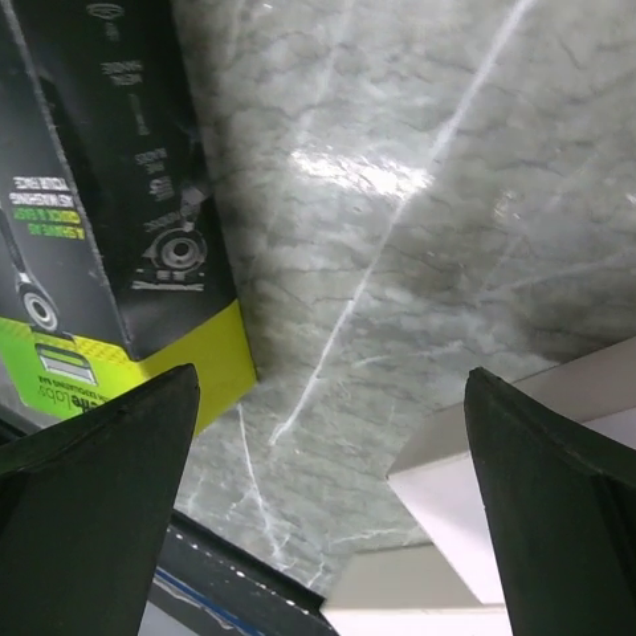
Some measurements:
Question: am I lined up on the black-and-lime box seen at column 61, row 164 to within 5 centimetres
(A) Yes (B) No
Answer: (B) No

Question: Give me the range from the camera to the black-and-lime box.
(A) 25.7 centimetres (B) 14.8 centimetres
Answer: (B) 14.8 centimetres

